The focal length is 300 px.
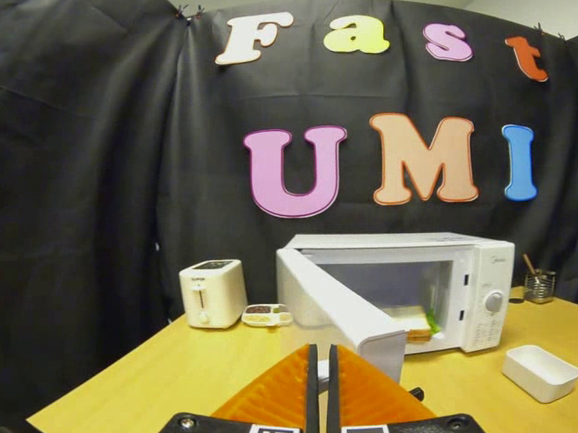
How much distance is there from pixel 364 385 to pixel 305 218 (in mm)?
742

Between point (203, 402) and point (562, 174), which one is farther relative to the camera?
point (562, 174)

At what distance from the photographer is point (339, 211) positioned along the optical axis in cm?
80.9

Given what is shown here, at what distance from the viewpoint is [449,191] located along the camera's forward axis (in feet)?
2.455

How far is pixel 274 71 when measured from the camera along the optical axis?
2.843ft

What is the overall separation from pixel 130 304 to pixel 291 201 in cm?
58.1

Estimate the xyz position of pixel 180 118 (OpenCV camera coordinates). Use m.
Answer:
(-0.378, -0.376, 0.900)

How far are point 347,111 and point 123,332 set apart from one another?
0.959 metres

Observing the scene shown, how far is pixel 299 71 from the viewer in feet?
2.783

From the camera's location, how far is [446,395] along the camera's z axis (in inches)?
11.88

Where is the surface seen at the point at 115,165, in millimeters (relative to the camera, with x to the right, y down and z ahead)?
(-478, -158, 682)

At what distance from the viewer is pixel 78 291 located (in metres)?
0.516

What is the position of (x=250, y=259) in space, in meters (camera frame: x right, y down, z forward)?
(-0.118, 0.149, 0.874)

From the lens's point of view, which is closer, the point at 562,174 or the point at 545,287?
the point at 545,287

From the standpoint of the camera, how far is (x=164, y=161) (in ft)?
2.906

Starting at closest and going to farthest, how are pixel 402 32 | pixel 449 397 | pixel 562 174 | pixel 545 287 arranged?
pixel 449 397 < pixel 545 287 < pixel 562 174 < pixel 402 32

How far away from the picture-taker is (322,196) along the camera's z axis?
814 mm

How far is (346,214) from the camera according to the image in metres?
0.805

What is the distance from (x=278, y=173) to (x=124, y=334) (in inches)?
27.15

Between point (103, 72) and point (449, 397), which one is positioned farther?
point (103, 72)

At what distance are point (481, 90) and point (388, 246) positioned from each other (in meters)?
0.770

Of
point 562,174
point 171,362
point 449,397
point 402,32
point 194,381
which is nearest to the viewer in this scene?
point 449,397

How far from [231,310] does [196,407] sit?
36.8 centimetres
